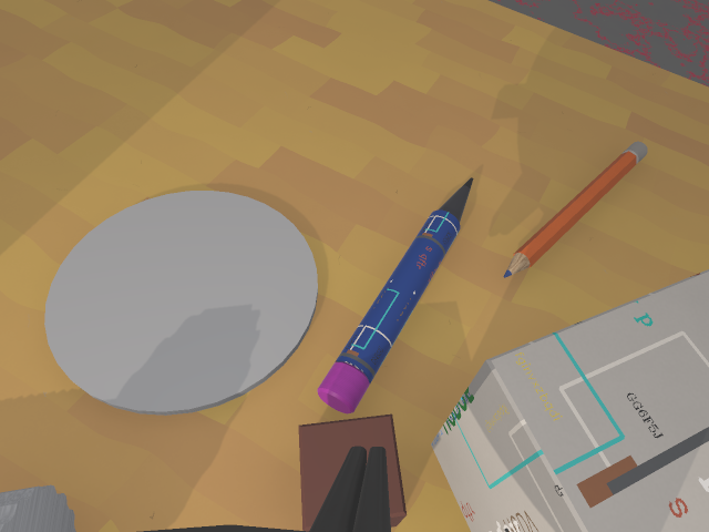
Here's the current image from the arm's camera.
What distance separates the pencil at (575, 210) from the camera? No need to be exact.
24 centimeters
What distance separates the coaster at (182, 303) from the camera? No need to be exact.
20 centimeters
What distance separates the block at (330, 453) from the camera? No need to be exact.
15 centimeters
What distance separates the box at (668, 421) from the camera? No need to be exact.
11 centimeters
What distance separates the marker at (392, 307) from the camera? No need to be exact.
19 centimeters
